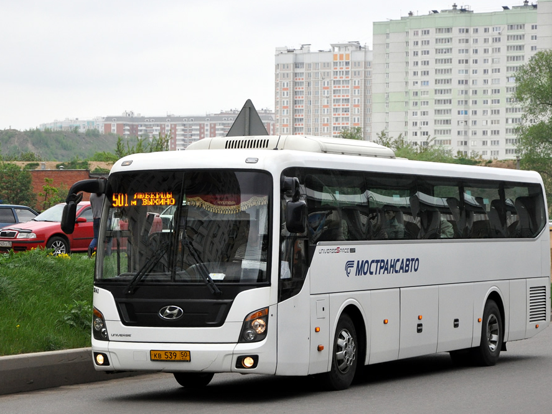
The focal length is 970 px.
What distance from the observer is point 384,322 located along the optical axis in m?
11.7

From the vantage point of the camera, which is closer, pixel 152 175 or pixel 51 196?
pixel 152 175

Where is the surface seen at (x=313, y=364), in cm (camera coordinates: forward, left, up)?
(1027, -40, -167)

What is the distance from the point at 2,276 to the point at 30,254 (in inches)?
92.9

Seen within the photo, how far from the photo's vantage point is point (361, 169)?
1170 cm

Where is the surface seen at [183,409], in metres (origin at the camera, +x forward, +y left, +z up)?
(9.57, 0.92, -2.00)

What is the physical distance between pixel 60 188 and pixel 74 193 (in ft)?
215

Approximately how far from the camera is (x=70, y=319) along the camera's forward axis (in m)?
13.0

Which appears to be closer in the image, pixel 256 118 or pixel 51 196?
pixel 256 118

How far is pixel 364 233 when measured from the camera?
11.5 meters

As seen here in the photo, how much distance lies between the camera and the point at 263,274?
987 centimetres

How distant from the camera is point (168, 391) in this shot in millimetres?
11048

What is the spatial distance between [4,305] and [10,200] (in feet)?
197

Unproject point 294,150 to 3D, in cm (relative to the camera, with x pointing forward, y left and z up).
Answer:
(1090, -21, 64)

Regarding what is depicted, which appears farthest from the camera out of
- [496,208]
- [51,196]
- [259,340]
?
[51,196]

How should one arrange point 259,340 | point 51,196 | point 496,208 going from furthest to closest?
point 51,196 > point 496,208 > point 259,340

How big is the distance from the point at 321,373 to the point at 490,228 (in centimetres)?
476

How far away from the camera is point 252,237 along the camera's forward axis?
995 cm

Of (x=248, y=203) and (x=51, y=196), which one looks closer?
(x=248, y=203)

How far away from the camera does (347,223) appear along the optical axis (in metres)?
11.2

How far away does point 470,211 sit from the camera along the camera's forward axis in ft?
45.6

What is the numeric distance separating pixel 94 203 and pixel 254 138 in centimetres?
505

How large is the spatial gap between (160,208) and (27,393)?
8.75ft
